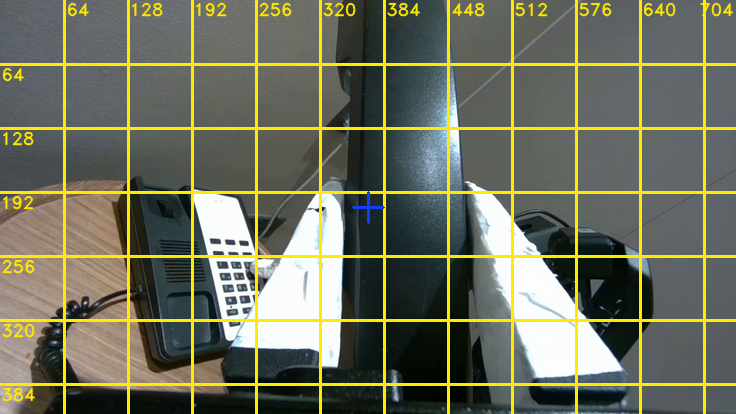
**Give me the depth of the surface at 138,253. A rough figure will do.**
16 inches.

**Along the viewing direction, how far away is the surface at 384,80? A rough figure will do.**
4 inches.

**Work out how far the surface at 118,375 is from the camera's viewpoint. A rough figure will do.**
14 inches.

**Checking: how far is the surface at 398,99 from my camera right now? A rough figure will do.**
4 inches.

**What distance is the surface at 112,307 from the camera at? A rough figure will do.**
15 inches.

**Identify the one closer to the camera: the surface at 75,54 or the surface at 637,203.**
The surface at 75,54.

